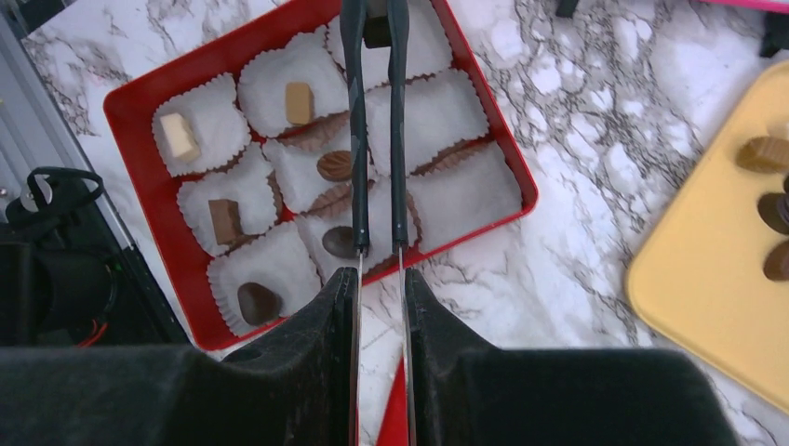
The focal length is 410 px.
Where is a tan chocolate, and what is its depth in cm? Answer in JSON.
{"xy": [300, 98], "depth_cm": 31.1}
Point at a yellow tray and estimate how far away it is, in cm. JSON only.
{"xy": [702, 295], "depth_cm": 29.3}
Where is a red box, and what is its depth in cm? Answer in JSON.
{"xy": [222, 56], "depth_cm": 29.5}
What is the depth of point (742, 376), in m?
0.287
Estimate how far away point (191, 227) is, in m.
0.319
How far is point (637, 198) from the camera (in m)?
0.302
